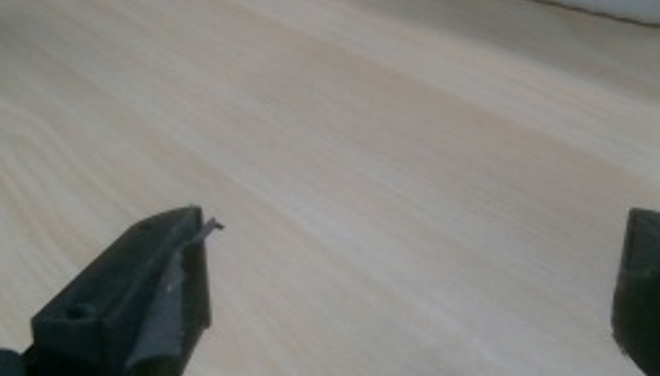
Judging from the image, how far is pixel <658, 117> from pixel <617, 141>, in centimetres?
The distance is about 1.8 centimetres.
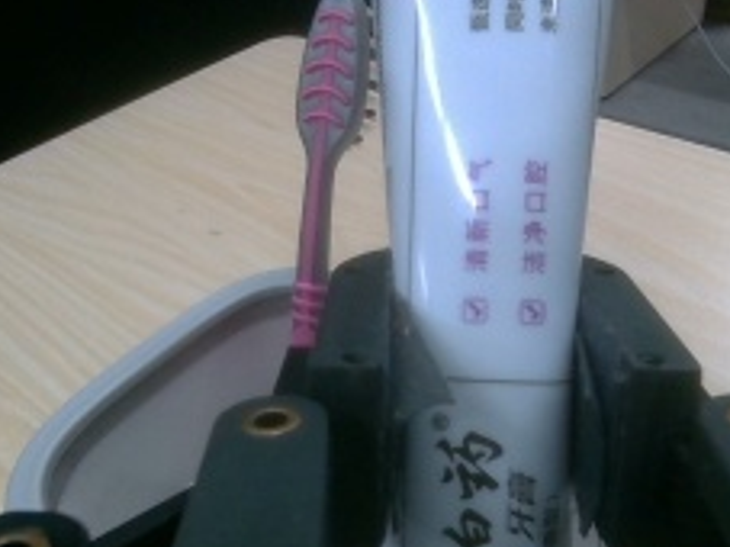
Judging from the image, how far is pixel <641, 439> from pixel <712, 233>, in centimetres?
The distance is about 27.6 centimetres.
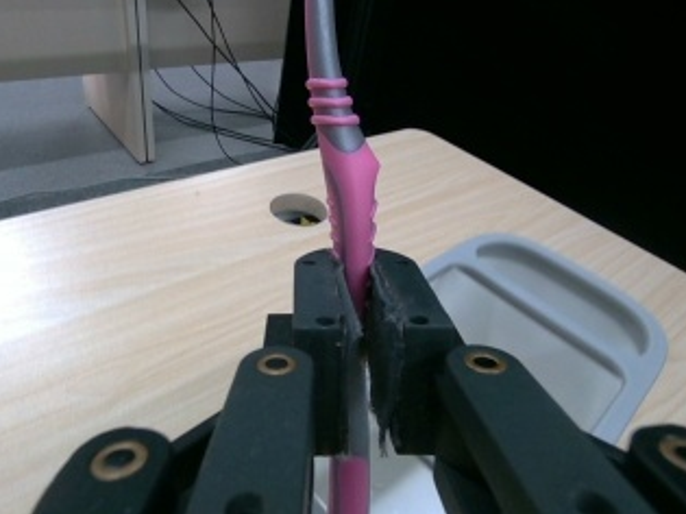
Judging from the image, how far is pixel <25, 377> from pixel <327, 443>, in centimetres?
The distance is about 22.4 centimetres.
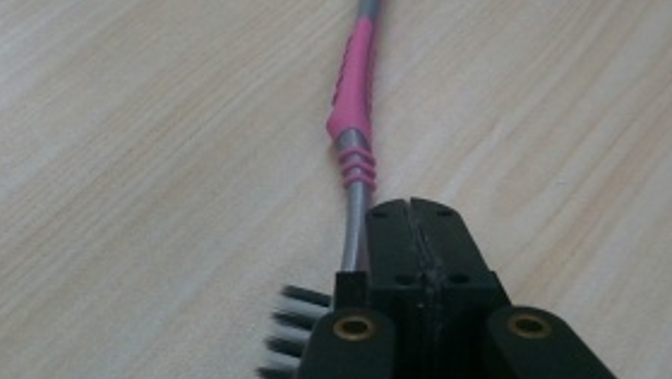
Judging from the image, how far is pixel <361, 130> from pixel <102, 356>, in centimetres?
The distance is about 8.0 centimetres.
